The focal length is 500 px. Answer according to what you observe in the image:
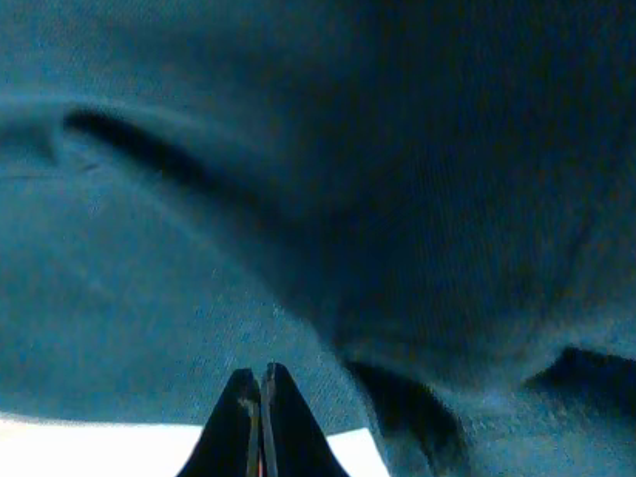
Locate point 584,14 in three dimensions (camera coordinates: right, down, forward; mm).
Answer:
(53, -45, 106)

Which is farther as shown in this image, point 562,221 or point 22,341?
point 22,341

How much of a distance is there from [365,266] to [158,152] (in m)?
0.061

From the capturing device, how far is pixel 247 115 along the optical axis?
12.1cm

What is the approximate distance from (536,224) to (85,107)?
0.114 metres

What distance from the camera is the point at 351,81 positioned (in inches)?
4.60

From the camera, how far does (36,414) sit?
0.157 meters

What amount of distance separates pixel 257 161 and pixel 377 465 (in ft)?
0.296

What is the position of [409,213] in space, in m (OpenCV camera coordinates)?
(0.021, -0.006, 0.123)

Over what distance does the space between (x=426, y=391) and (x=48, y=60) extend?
12.8 cm

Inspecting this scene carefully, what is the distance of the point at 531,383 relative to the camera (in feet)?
0.412

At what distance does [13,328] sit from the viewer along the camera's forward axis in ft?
0.499

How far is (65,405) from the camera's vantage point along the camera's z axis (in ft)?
0.504

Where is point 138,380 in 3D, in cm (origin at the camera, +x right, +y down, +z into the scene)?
(-5.4, 4.3, 14.7)

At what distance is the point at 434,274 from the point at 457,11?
2.30 inches

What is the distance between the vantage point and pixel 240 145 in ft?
0.406

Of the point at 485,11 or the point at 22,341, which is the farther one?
the point at 22,341

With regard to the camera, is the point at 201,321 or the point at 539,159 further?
the point at 201,321

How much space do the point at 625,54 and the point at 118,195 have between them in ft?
0.396

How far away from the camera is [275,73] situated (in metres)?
0.118

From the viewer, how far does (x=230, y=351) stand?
0.139m
